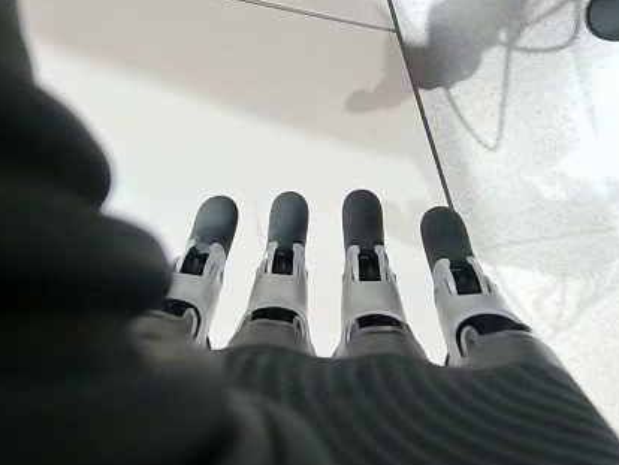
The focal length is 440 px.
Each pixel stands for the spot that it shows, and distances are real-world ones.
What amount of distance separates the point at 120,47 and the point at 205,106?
5.0 cm

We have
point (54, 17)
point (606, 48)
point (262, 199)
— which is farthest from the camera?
point (606, 48)

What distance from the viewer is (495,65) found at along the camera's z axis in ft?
1.71

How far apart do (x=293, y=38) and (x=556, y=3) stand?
34.0 centimetres

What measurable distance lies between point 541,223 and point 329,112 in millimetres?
347

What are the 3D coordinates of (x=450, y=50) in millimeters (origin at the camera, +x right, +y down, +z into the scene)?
(171, -221, 535)

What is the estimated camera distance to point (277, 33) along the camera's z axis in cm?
29.3

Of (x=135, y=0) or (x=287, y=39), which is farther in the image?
(x=287, y=39)

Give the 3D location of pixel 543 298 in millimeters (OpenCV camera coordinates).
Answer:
(289, 81, 564)

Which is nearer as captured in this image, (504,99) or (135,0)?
(135,0)

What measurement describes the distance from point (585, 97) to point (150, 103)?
0.48 metres

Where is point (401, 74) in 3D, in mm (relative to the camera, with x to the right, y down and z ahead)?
(95, -165, 458)

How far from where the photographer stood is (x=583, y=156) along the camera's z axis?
0.50m

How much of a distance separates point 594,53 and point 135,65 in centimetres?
48.3

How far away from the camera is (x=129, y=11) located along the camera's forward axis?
0.20m

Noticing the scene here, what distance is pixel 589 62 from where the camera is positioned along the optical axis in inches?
18.78

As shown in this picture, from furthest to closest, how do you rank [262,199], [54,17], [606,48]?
1. [606,48]
2. [262,199]
3. [54,17]

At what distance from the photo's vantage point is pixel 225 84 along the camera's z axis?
0.24 m

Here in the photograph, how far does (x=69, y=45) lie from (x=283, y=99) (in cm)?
13.9

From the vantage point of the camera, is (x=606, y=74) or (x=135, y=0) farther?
(x=606, y=74)

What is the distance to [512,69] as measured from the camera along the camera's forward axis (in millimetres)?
513

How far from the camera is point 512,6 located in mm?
496

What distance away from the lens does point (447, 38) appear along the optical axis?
0.53 meters
